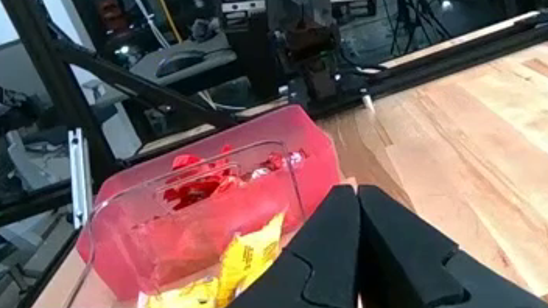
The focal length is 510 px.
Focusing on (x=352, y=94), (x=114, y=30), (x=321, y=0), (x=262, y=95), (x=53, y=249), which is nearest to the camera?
(x=321, y=0)

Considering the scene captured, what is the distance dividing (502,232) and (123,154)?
25.06 inches

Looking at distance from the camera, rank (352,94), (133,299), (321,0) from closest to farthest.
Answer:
(133,299), (321,0), (352,94)

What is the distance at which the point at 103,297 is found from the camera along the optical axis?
1.691ft

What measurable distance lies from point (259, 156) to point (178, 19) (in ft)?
10.29

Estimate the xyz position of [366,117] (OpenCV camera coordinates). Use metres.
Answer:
(0.131, -0.052, 0.701)

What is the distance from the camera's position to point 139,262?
0.47 meters

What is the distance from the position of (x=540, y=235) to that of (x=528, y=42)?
46.1 cm

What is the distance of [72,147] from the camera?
759 millimetres

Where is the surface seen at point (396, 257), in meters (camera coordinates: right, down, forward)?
(0.018, 0.015, 0.072)

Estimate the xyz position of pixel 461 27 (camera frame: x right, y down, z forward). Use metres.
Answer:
(1.384, -0.934, 3.566)

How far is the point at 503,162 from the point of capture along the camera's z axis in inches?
18.36

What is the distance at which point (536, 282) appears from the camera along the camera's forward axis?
0.32 m

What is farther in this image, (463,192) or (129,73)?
(129,73)

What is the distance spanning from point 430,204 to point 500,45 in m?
0.41

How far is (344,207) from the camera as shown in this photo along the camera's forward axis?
93 millimetres

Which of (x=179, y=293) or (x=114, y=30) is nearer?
(x=179, y=293)

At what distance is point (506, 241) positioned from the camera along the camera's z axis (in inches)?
14.43

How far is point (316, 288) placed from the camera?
0.06 metres

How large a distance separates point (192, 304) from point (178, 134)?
578mm

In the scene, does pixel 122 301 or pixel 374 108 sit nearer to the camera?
pixel 122 301

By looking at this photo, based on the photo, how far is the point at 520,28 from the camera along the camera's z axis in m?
0.76

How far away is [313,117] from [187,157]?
0.716 feet
